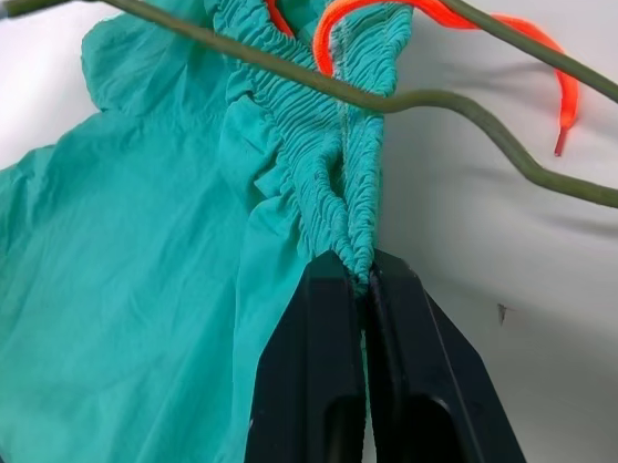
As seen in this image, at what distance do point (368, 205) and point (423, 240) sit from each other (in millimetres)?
69

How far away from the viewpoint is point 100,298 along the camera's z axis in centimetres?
21.9

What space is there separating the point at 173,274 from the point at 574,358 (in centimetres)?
16.0

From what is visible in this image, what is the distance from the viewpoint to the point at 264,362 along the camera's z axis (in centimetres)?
6.5

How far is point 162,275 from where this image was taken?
205 mm

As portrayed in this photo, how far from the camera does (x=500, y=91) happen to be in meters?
0.161

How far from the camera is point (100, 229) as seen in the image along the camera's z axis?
23.9cm

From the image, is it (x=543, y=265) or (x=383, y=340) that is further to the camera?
(x=543, y=265)

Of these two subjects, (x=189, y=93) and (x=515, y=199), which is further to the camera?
(x=189, y=93)

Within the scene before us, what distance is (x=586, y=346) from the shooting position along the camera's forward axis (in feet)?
0.413

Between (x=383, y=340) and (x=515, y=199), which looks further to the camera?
(x=515, y=199)

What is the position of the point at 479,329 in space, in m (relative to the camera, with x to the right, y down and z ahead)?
(0.054, 0.031, 0.138)

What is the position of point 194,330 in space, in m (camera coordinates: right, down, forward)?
(-0.048, 0.041, 0.182)

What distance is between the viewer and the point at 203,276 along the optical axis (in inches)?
7.65

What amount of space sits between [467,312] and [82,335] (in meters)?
0.181

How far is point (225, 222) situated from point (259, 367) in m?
0.128

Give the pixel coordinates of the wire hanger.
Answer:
(290, 67)

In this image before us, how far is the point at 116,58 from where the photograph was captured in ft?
0.918
